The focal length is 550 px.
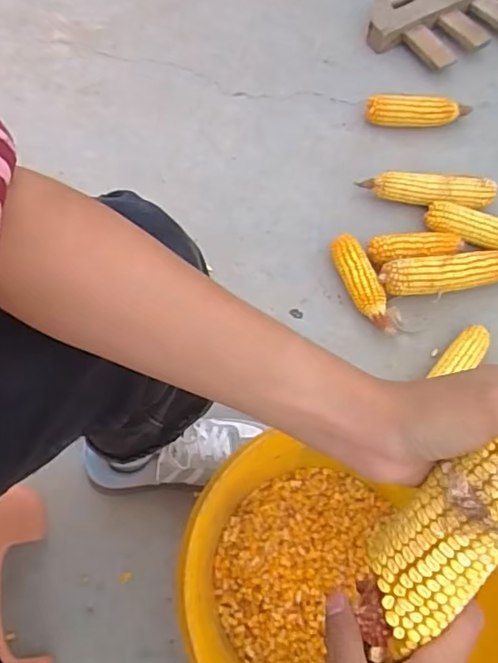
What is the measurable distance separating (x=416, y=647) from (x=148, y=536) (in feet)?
1.64

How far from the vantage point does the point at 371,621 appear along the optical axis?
27.9 cm

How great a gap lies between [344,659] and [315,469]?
398mm

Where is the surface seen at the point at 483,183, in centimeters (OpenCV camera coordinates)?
(35.0, -22.1, 81.5)

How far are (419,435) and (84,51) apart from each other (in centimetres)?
106.6

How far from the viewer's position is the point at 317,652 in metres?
0.59

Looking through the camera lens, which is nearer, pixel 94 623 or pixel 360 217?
pixel 94 623

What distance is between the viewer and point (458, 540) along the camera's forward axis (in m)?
0.25

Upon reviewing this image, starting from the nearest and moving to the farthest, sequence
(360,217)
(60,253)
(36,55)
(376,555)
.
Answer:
(60,253) < (376,555) < (360,217) < (36,55)

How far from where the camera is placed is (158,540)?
0.70 metres

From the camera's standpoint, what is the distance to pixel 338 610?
287 mm

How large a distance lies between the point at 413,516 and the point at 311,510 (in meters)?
0.40

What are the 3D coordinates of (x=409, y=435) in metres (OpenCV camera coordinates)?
(0.073, 0.047, 0.252)

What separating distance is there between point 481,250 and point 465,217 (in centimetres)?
5.4

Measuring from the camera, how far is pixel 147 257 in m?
0.26

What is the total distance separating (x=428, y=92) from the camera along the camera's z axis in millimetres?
913

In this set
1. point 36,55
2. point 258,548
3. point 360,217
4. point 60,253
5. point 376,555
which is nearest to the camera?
point 60,253

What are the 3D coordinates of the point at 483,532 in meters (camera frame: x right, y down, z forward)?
(0.103, 0.089, 0.244)

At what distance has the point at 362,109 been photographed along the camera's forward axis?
3.104 feet

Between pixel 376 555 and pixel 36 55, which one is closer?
pixel 376 555

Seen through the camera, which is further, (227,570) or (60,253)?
(227,570)

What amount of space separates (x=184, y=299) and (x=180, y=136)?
749mm

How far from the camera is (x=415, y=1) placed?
0.95 meters
